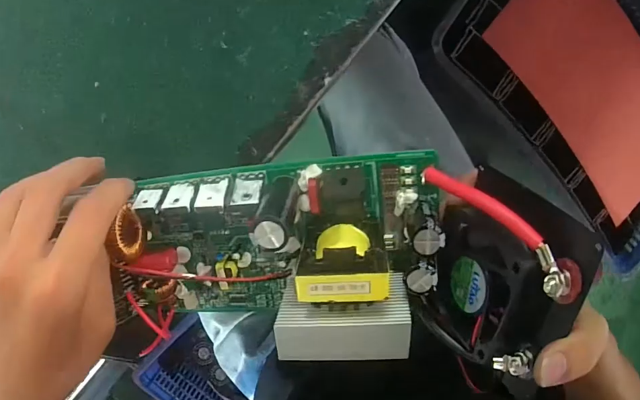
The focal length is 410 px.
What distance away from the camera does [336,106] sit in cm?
47.8

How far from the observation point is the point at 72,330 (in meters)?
0.157

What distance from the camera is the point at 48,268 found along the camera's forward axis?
0.144 meters

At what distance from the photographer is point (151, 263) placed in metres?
0.226

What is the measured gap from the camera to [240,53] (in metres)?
0.207

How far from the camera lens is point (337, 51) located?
0.666ft

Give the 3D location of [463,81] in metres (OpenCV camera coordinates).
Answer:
(0.245, -0.193, 0.631)

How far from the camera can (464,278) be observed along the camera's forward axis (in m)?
0.200

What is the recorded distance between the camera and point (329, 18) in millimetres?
196

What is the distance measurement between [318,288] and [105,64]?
0.581 ft

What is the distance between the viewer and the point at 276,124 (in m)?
0.221

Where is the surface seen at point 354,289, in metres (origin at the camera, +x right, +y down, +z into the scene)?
(0.017, 0.040, 0.188)

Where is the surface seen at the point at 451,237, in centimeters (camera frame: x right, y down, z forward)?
(7.1, 1.8, 21.3)
